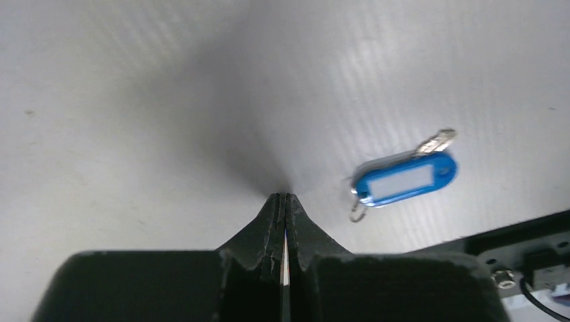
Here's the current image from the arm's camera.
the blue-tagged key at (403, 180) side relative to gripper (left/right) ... right
